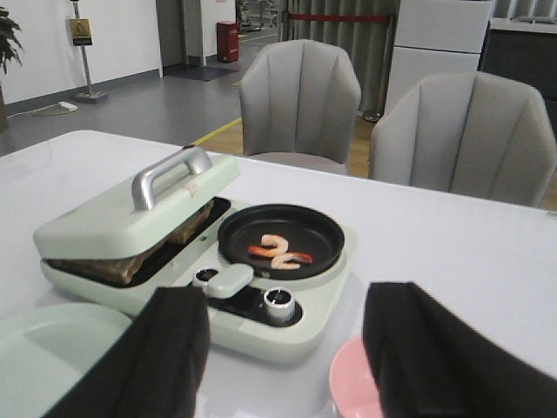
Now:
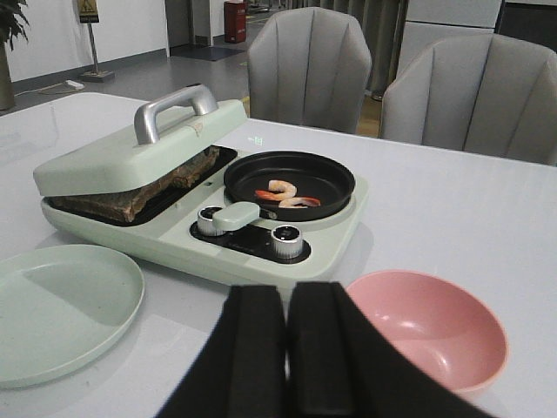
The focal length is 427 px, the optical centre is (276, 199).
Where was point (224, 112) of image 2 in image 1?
[218, 170]
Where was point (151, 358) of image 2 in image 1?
out of view
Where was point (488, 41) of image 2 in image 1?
[472, 79]
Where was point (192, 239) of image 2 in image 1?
hidden
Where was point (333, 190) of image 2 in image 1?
[325, 244]
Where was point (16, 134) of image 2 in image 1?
[13, 177]
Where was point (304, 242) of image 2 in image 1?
[296, 304]
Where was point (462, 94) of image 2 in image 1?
[448, 129]
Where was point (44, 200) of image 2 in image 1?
[43, 260]
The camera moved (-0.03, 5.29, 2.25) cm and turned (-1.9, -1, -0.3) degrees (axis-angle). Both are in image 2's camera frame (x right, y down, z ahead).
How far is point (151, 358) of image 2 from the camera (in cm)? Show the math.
Same point in image 1: out of view, so can't triangulate
Depth by eye ≈ 37.9 cm
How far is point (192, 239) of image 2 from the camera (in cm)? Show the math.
Same point in image 1: hidden, so can't triangulate
Depth by eye ≈ 43.9 cm
